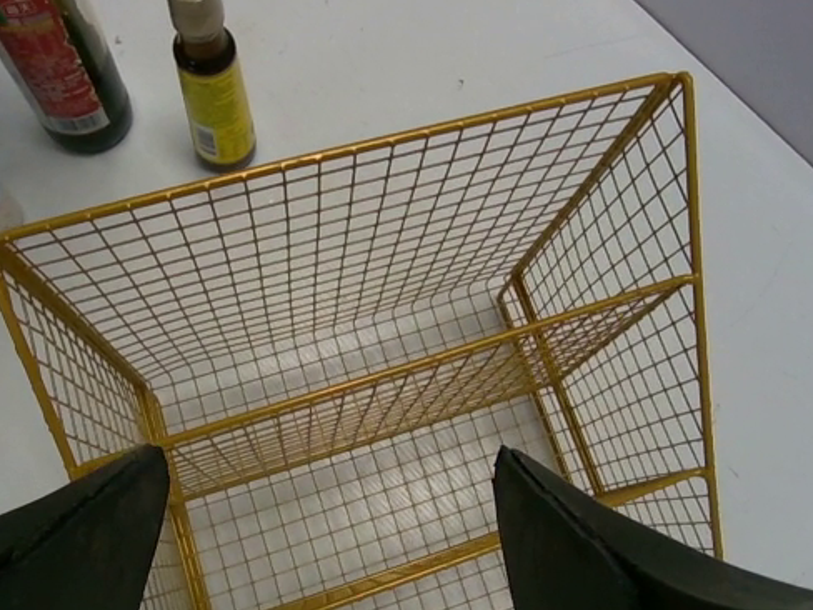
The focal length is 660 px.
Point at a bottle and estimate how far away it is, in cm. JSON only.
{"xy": [40, 25], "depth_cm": 35.3}
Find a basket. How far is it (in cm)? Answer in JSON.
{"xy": [332, 325], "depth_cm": 45.0}
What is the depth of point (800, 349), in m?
0.475
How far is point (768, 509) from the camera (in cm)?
44.7
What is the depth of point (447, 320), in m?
0.461
